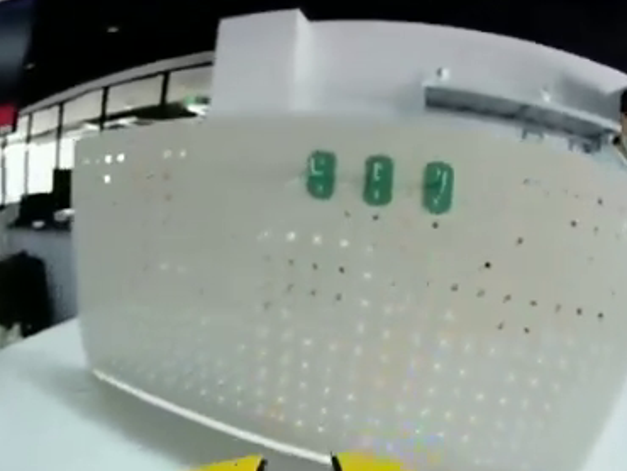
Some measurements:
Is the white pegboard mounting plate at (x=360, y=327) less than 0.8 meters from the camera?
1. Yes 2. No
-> 1. Yes
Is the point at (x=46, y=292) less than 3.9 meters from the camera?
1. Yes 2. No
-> 1. Yes
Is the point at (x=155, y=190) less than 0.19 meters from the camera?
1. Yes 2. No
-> 2. No
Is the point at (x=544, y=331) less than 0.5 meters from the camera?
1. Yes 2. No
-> 1. Yes
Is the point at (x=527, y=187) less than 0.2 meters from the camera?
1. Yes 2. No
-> 2. No
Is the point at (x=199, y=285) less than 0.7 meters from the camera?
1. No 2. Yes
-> 2. Yes
